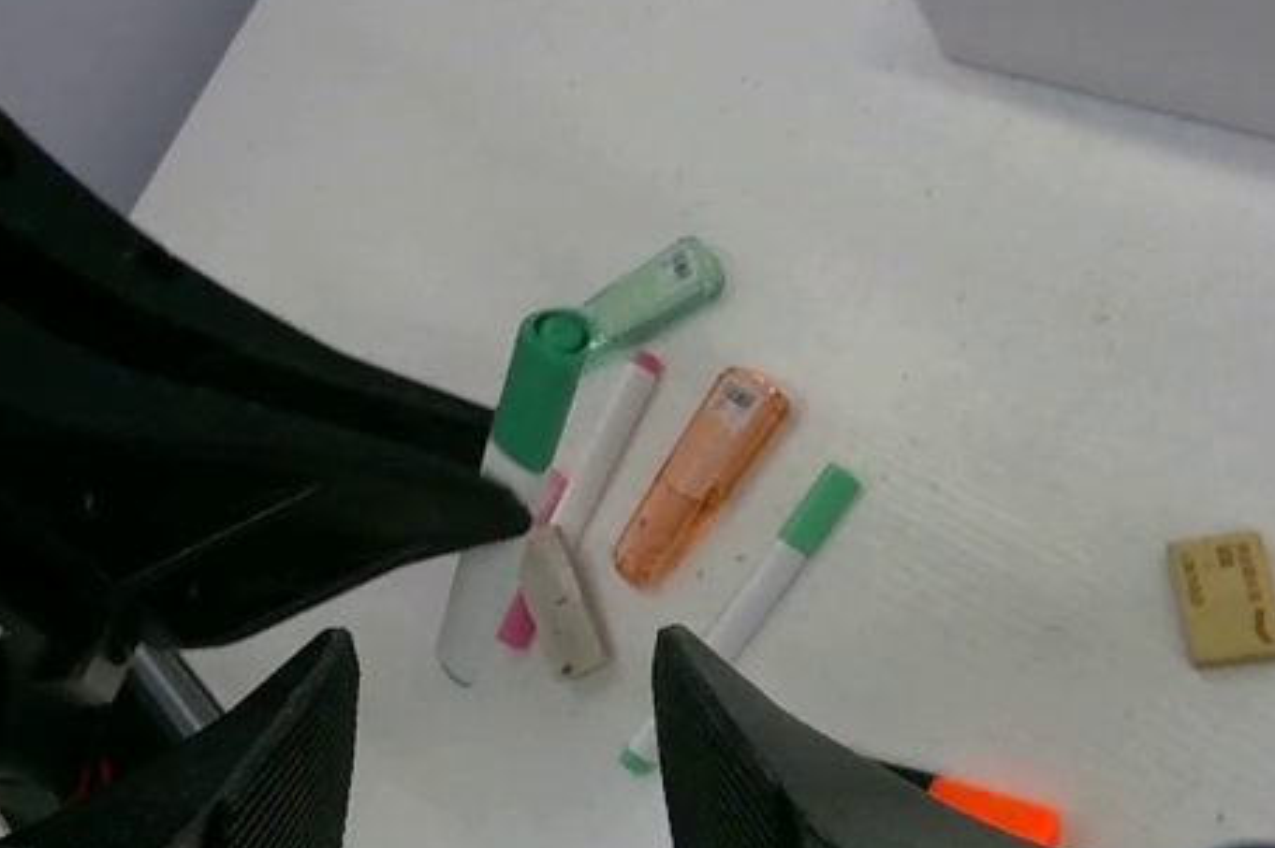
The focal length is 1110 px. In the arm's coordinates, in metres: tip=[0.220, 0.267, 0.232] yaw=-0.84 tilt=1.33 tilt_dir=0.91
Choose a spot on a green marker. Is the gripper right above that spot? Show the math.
Green marker: pixel (554, 338)
Where the gripper would land: (967, 794)
Gap right in the image ≈ -0.001 m
Gap up in the image ≈ 0.053 m
Image right, in the arm's axes = (cos(yaw), sin(yaw)) = (cos(-0.84), sin(-0.84)) = (0.667, -0.745)
Image up, in the arm's axes = (-sin(yaw), cos(yaw)) = (0.745, 0.667)
Move = gap right × image right + gap up × image up = -0.001 × (0.667, -0.745) + 0.053 × (0.745, 0.667) = (0.039, 0.036) m
New position = tip + move = (0.220, 0.267) + (0.039, 0.036) = (0.259, 0.303) m
Length of the move = √(0.039² + 0.036²) = 0.053 m
Lined up (within 0.02 m)? 0.053 ≥ 0.02, so no
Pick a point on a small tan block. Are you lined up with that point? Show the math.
Small tan block: pixel (1228, 602)
Where the gripper would land: (967, 794)
Gap right in the image ≈ 0.075 m
Gap up in the image ≈ 0.042 m
Image right, in the arm's axes = (cos(yaw), sin(yaw)) = (cos(-0.84), sin(-0.84)) = (0.667, -0.745)
Image up, in the arm's axes = (-sin(yaw), cos(yaw)) = (0.745, 0.667)
Move = gap right × image right + gap up × image up = 0.075 × (0.667, -0.745) + 0.042 × (0.745, 0.667) = (0.081, -0.028) m
New position = tip + move = (0.220, 0.267) + (0.081, -0.028) = (0.301, 0.239) m
Length of the move = √(0.081² + (-0.028)²) = 0.086 m
Lined up (within 0.02 m)? 0.086 ≥ 0.02, so no
